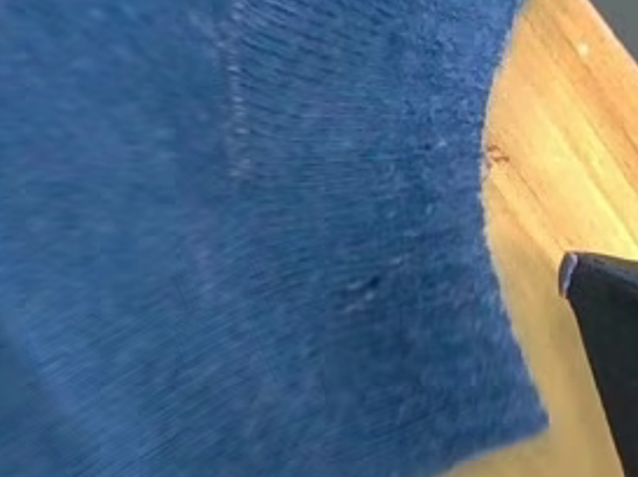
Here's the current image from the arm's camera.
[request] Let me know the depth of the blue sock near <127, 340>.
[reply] 10.9 cm.
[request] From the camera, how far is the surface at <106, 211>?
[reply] 11.2 cm.
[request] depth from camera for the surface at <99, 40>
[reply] 11.4 cm.
